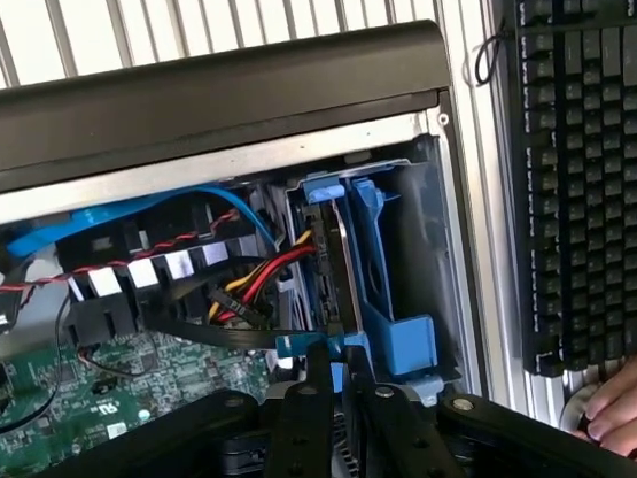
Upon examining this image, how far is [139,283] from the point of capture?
250 mm

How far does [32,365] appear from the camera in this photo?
31.8 cm

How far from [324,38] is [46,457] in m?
0.35

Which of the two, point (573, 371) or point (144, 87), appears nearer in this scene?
point (144, 87)

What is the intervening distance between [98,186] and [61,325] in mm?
207

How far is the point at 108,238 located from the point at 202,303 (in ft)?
0.21

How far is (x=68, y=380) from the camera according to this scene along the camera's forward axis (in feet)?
1.06

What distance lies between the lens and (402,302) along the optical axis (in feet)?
0.89

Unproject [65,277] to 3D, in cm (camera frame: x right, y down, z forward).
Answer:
(-13.6, 2.1, 23.8)

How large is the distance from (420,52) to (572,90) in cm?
23.4

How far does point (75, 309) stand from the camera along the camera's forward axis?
0.808 ft

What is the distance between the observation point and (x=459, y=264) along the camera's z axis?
209mm

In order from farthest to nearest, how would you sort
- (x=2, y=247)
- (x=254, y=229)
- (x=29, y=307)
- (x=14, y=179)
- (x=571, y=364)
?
1. (x=571, y=364)
2. (x=29, y=307)
3. (x=254, y=229)
4. (x=2, y=247)
5. (x=14, y=179)

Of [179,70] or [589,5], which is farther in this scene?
[589,5]

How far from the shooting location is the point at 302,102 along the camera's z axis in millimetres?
179

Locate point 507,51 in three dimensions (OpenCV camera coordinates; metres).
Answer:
(0.155, -0.154, 0.371)

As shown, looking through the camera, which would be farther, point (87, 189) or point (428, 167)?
point (428, 167)

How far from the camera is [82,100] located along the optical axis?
163 millimetres

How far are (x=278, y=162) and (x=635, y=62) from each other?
350mm

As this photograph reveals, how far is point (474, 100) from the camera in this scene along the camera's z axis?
0.38 m

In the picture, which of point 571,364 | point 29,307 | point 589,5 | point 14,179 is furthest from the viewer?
point 571,364

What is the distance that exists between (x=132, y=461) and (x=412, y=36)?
0.588ft

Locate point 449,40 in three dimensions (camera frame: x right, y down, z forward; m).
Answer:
(0.107, -0.162, 0.370)
